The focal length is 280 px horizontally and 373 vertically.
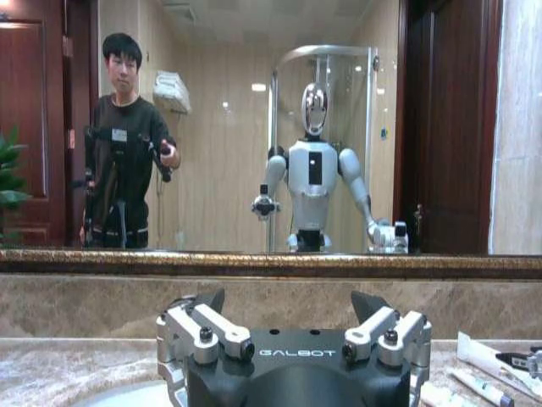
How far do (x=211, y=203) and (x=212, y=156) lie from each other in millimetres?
379

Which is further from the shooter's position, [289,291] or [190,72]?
[190,72]

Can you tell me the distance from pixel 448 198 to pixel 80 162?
2363 mm

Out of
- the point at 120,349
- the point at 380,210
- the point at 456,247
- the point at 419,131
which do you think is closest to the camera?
the point at 120,349

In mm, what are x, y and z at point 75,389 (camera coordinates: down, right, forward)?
(282, -410, 565)

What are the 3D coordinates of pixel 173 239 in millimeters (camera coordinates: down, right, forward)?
(221, -943, 2565)

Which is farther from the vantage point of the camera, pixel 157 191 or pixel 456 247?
pixel 157 191

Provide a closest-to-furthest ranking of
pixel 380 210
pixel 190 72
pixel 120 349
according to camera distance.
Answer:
pixel 120 349
pixel 380 210
pixel 190 72

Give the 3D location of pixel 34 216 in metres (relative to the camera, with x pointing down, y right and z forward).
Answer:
(0.044, -1.662, 1.890)

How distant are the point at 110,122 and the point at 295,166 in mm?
1103

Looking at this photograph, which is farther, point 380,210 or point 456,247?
point 380,210

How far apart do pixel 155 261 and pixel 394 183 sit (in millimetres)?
1649

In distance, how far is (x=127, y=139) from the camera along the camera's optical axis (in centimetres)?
151.4

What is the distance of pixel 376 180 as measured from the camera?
2.219 m

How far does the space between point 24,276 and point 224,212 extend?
7.030 feet

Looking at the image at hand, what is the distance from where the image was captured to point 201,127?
2912 mm

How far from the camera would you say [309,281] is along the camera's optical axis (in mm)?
734

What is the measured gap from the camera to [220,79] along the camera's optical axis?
2.923 metres

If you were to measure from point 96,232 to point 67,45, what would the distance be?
122.3 centimetres

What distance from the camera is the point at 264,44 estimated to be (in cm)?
293.3

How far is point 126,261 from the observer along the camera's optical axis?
28.54 inches

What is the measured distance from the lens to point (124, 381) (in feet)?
1.976

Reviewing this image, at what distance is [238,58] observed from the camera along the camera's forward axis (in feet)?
9.601
